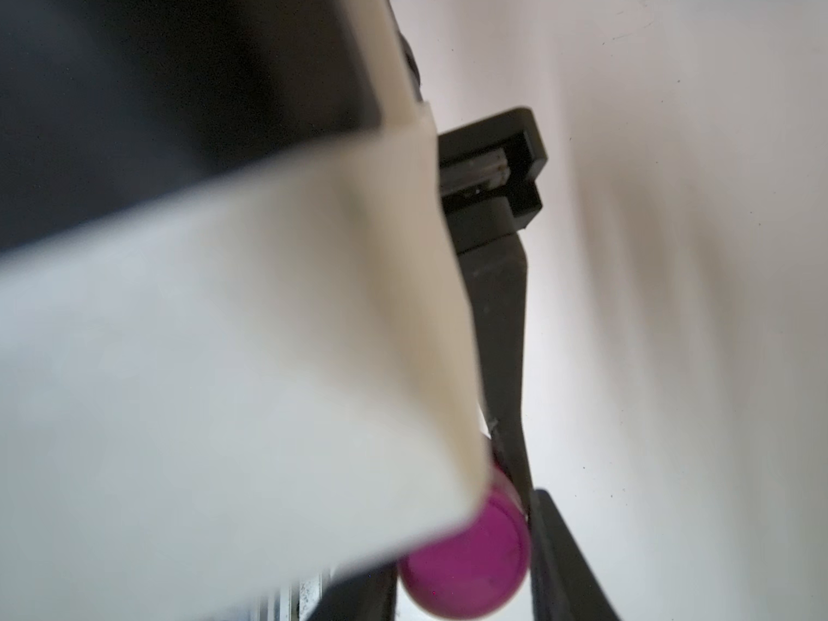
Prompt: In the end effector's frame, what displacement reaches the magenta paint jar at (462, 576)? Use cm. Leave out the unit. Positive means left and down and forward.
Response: (-0.1, +0.2, -1.2)

